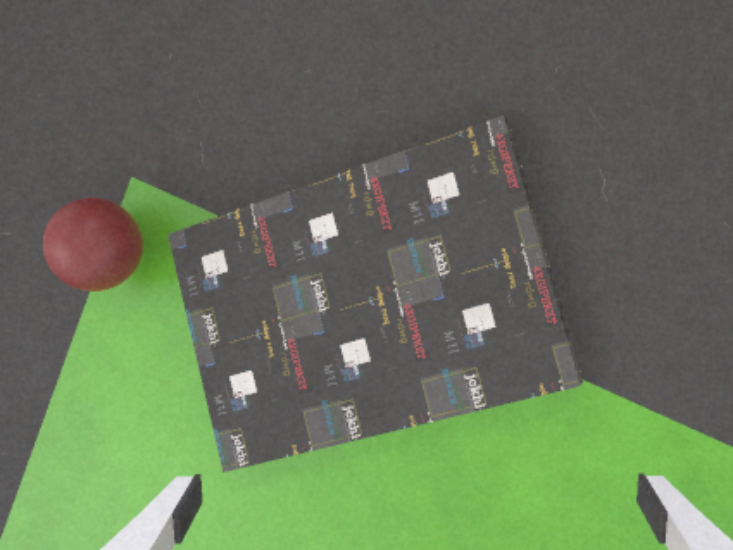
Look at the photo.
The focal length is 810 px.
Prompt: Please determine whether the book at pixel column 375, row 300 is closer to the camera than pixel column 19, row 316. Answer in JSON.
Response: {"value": true}

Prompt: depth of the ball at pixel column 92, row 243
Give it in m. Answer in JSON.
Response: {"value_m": 0.46}

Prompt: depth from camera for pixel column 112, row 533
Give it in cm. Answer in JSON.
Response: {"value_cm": 50}

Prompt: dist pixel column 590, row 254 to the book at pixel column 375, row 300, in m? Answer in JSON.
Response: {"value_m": 0.11}

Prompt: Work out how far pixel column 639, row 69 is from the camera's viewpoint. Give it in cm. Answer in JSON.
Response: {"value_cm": 40}

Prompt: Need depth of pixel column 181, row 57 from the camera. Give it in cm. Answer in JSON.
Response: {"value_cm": 50}

